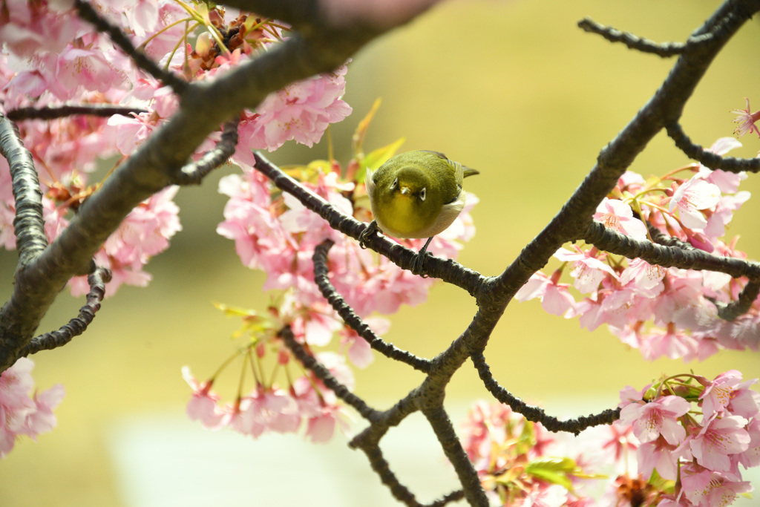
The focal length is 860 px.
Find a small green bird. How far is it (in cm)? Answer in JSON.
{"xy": [415, 197], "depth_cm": 45.8}
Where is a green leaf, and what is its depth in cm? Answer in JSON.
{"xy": [363, 130], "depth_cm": 50.2}
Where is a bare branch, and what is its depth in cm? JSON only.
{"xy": [538, 411], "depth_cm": 38.7}
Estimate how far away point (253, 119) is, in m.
0.371
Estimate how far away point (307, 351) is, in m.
0.500
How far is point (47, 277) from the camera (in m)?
0.342
